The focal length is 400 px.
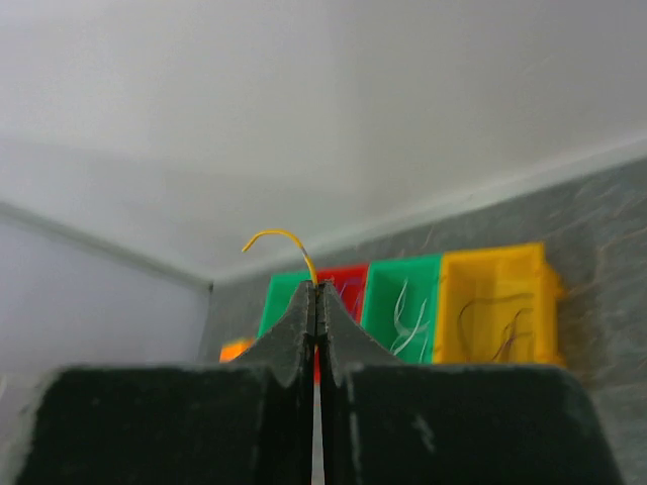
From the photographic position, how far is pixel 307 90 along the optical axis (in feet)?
1.60

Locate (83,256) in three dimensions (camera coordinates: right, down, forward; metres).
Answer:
(-0.575, 0.032, 0.946)

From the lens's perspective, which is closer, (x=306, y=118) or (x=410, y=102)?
(x=410, y=102)

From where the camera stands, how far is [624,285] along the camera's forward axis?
42.8 cm

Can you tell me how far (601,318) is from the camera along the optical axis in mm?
430

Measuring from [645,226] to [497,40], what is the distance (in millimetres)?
264

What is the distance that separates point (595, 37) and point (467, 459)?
488 millimetres

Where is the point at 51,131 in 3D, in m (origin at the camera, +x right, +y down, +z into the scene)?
(-0.435, -0.179, 0.627)

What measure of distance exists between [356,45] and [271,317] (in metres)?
0.49

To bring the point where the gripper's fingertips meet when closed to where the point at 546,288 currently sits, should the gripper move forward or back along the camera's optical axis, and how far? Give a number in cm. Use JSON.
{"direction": "forward", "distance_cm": 27.4}

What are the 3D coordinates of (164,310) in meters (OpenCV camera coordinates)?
(-0.416, 0.179, 1.041)

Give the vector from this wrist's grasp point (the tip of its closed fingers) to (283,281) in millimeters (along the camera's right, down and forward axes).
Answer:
(-67, 52, 573)

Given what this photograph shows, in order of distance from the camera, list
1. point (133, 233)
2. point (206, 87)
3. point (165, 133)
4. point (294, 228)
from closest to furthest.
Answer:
point (206, 87)
point (165, 133)
point (294, 228)
point (133, 233)

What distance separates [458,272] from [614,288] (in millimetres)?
167

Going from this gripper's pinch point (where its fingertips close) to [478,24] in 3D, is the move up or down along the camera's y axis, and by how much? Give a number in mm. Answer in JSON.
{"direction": "up", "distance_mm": 234}

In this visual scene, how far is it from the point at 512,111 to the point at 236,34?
0.34 meters

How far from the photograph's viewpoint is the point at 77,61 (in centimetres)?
49.5

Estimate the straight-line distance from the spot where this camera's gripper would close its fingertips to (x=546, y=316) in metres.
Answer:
0.36

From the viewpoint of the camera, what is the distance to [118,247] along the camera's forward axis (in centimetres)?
99.8

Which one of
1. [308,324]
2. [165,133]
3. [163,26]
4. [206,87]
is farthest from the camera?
[165,133]

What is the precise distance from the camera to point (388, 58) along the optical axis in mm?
433

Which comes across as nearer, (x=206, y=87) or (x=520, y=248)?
(x=520, y=248)

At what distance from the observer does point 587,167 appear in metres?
0.51

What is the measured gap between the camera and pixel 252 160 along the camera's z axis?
624 mm

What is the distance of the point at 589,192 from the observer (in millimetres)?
492

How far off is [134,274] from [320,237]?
52.9 centimetres

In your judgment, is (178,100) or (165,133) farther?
(165,133)
